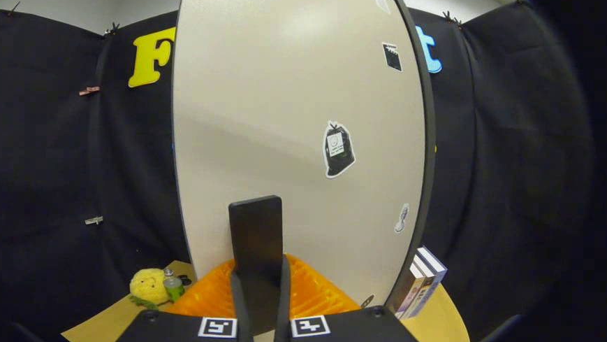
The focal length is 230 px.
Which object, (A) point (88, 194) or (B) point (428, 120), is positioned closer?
(B) point (428, 120)

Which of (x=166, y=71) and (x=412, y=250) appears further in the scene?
(x=166, y=71)

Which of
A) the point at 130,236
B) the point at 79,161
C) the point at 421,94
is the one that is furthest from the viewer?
the point at 130,236

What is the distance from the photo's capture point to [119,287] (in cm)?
71.7

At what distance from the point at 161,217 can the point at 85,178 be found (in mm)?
414

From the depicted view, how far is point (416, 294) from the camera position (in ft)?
1.485

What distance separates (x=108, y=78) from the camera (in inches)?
26.30

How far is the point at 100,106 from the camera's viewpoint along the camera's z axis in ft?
2.219

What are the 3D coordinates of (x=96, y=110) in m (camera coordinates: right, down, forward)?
(-0.892, -0.304, 0.664)

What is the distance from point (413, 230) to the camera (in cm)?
33.2

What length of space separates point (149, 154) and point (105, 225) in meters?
0.475

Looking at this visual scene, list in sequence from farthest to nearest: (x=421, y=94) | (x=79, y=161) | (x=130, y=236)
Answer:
1. (x=130, y=236)
2. (x=79, y=161)
3. (x=421, y=94)

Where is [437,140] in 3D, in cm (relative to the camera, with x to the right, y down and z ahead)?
(53.7, -12.9, 79.0)

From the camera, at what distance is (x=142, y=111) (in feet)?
2.331

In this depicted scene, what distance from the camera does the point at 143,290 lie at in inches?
19.39

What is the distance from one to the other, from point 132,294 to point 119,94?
36.03 inches

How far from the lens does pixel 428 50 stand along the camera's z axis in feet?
2.369

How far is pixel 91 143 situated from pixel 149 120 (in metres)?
0.331

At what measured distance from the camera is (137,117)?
2.337 feet

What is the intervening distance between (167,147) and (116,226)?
1.685 ft

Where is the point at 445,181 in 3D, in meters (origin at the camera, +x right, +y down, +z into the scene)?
(0.597, 0.056, 0.821)

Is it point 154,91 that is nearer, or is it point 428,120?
point 428,120

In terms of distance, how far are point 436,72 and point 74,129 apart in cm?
153.7
